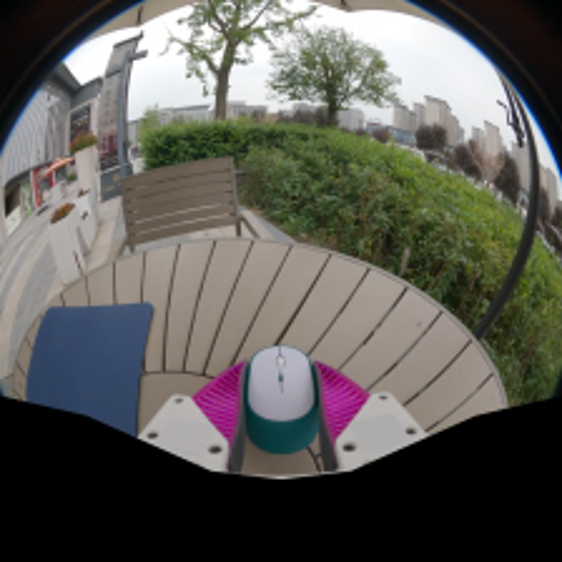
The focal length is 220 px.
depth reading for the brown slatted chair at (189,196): 753 millimeters.
